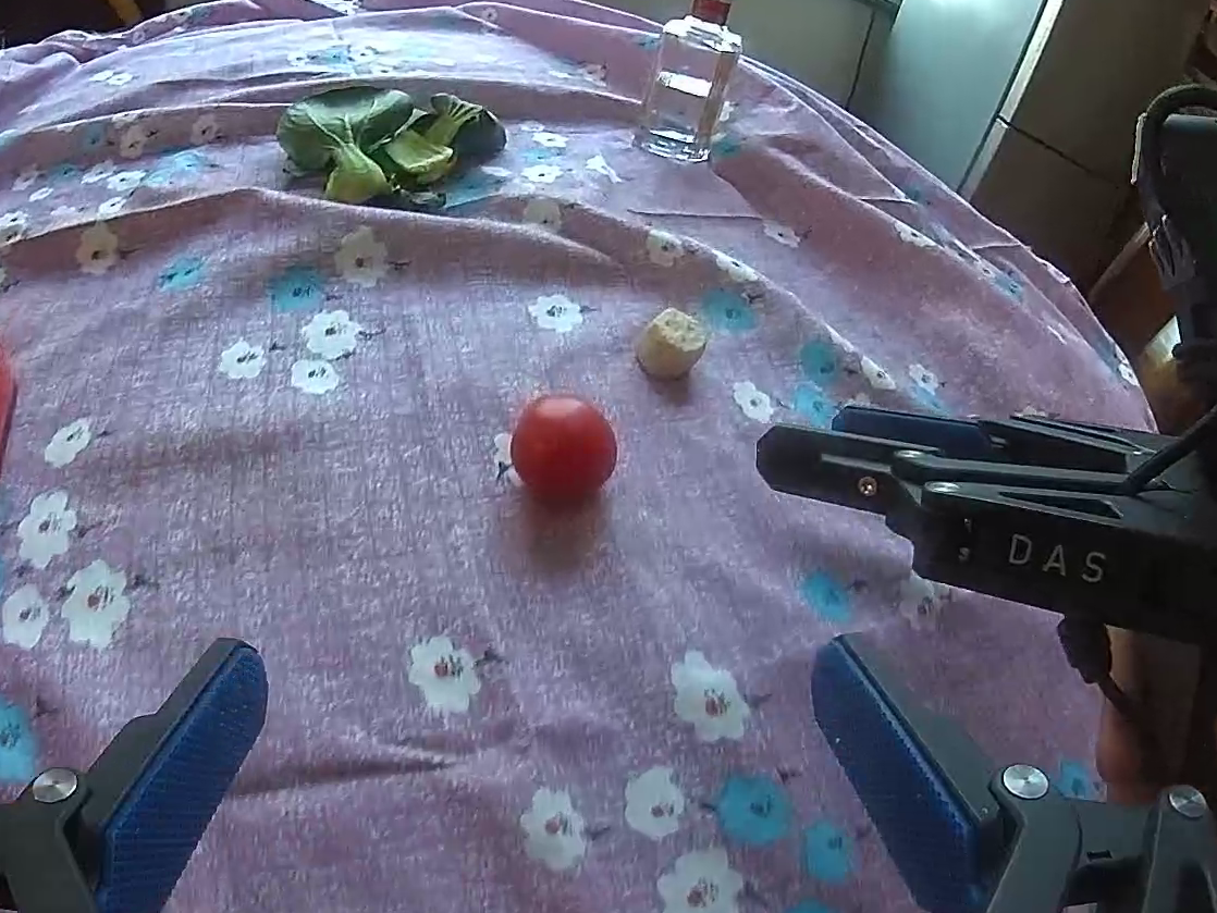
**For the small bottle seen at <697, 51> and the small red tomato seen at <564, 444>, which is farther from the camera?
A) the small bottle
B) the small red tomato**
A) the small bottle

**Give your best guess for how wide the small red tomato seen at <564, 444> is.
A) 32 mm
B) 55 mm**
A) 32 mm

